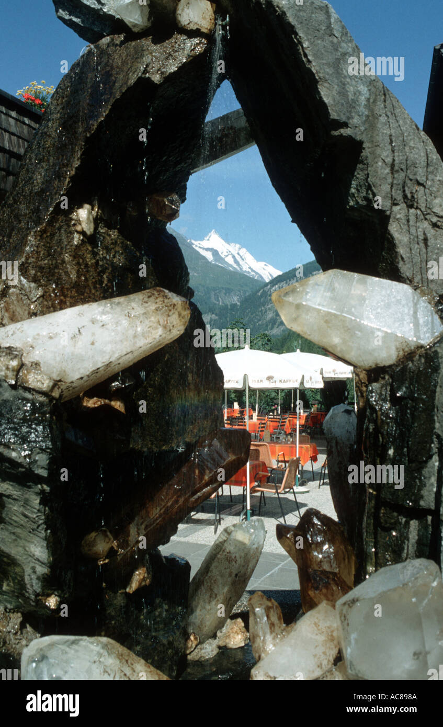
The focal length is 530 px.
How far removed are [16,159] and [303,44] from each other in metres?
3.80

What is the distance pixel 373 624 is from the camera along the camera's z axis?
2361mm

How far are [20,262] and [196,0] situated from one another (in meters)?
2.02

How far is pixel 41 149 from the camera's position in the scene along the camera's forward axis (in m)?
3.60

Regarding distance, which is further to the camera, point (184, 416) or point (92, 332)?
point (184, 416)

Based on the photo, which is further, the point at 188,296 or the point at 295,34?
the point at 188,296

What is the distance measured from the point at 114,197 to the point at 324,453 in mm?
15700

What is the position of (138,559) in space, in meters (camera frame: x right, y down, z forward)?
(-0.56, 1.33, 3.61)

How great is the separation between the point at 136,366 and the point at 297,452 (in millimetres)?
8313

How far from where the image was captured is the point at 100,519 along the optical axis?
355cm

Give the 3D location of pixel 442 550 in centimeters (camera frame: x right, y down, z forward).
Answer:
(107, 90, 257)

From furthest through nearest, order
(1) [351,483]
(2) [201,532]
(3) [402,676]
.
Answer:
(2) [201,532]
(1) [351,483]
(3) [402,676]

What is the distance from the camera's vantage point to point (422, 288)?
112 inches

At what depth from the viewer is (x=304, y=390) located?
28.4m

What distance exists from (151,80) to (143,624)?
3548 millimetres

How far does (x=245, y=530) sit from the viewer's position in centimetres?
393

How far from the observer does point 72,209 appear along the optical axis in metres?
3.42

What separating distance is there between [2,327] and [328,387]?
3.77m

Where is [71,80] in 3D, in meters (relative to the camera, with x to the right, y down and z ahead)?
(-1.03, -1.93, 3.64)

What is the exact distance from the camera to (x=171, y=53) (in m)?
3.33

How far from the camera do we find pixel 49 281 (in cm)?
339

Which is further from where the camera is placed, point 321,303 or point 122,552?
point 122,552

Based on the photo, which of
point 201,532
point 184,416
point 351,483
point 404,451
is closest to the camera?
point 404,451
